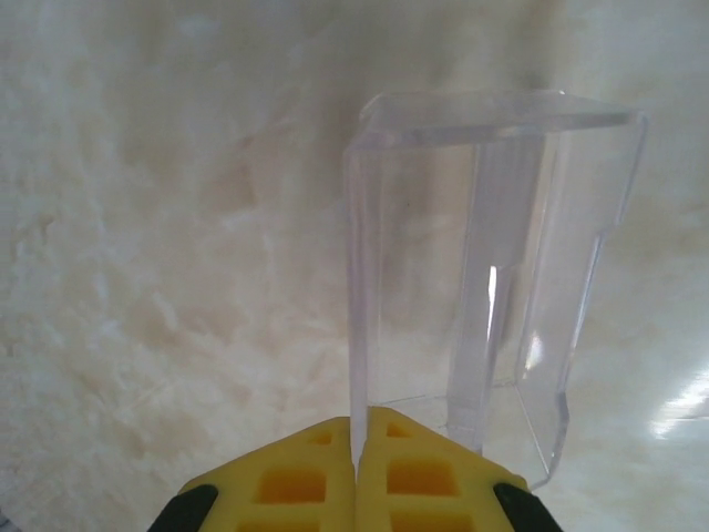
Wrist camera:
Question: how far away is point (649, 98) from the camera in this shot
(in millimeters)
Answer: Its depth is about 130 mm.

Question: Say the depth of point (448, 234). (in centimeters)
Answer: It's 17.3 cm away.

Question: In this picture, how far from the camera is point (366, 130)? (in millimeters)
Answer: It's about 170 mm away.

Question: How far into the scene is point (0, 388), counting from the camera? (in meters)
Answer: 0.416 m from the camera.

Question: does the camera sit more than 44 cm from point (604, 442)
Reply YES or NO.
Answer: NO

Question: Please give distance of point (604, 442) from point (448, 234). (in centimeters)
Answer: ~10.9 cm

